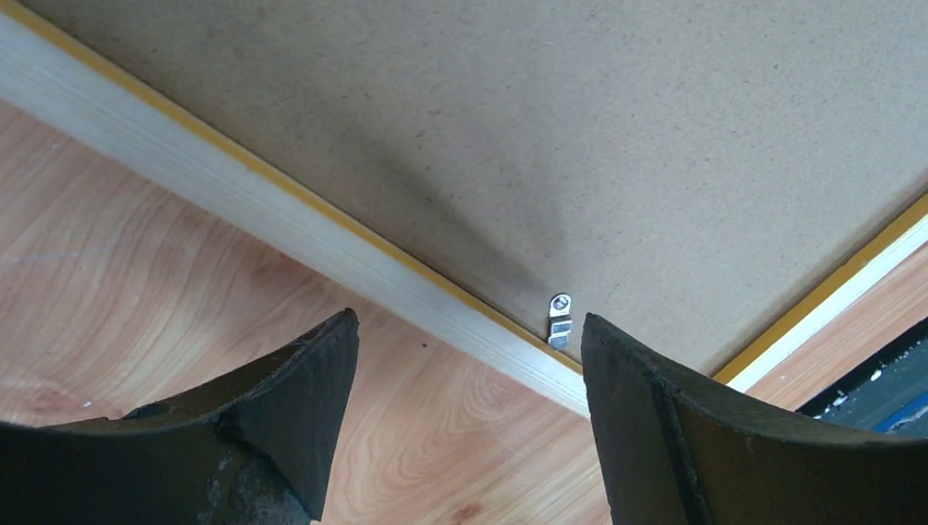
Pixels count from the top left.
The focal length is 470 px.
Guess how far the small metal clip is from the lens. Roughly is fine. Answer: 7 in
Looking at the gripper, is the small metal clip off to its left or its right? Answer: right
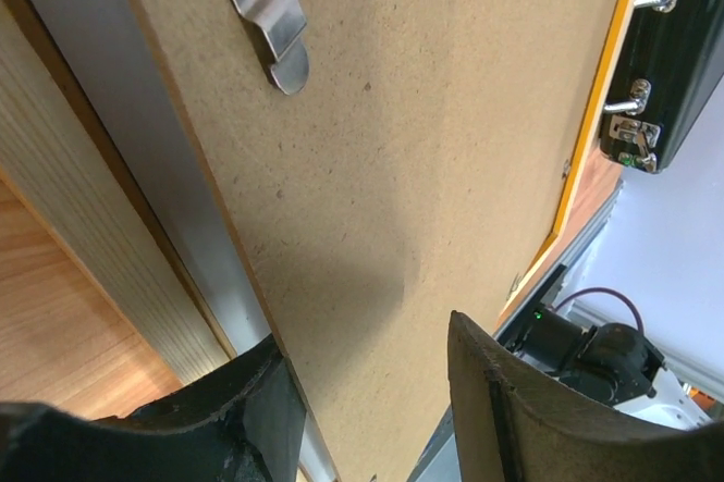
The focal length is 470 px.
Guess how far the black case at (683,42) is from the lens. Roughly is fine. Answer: 13 in
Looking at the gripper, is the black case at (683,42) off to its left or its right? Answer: right
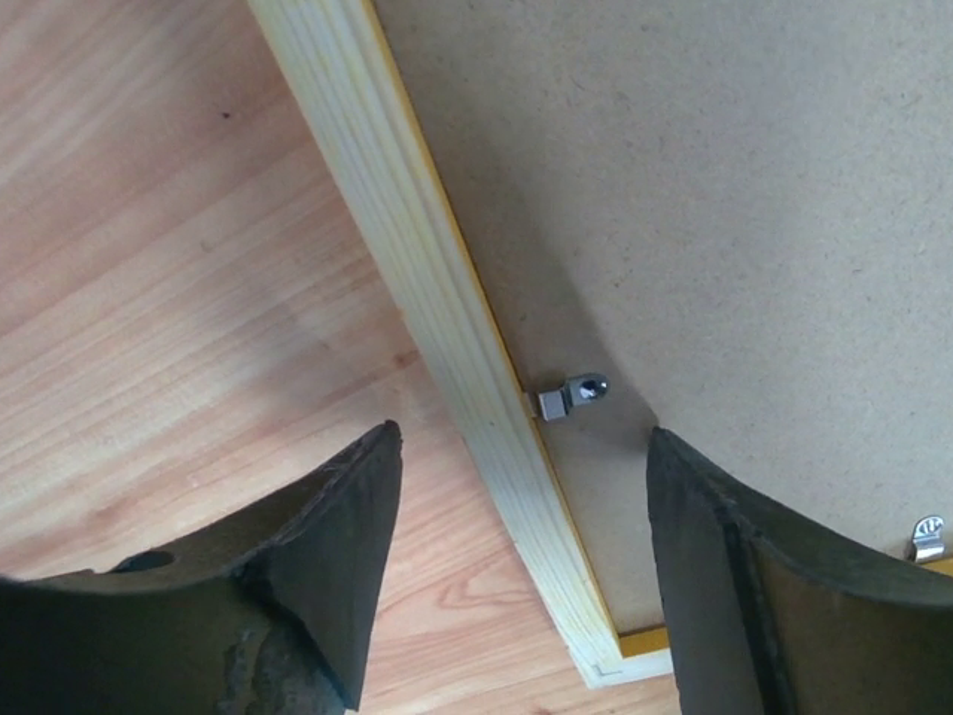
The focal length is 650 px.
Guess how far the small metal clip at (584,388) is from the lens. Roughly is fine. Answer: 6 in
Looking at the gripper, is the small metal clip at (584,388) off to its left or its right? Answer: right
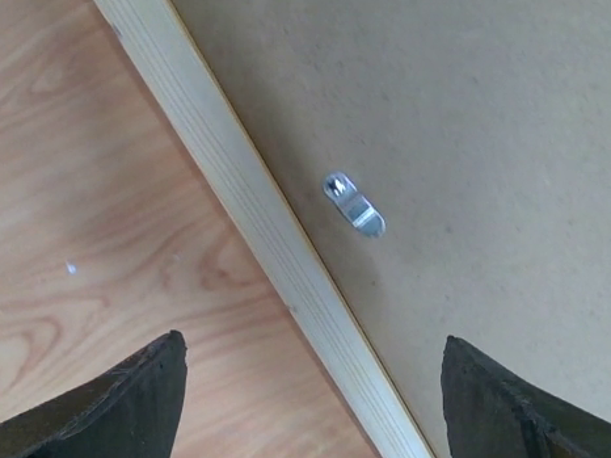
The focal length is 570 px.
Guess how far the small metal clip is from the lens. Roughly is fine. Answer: 7 in
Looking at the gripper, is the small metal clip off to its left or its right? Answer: right
